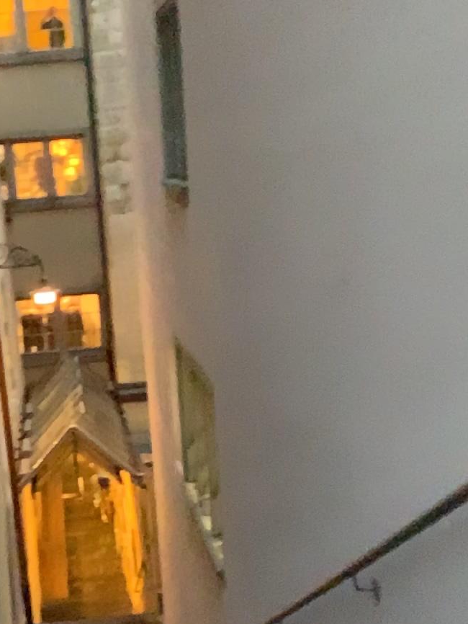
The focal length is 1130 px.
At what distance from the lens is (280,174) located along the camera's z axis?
14.8 ft

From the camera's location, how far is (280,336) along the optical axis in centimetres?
476

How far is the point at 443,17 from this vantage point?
9.42 feet

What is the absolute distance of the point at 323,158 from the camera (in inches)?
157

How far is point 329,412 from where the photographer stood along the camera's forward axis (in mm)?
4228

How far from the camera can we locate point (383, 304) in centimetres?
350

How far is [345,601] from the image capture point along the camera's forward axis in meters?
4.23

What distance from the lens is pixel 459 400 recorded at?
2.92 metres
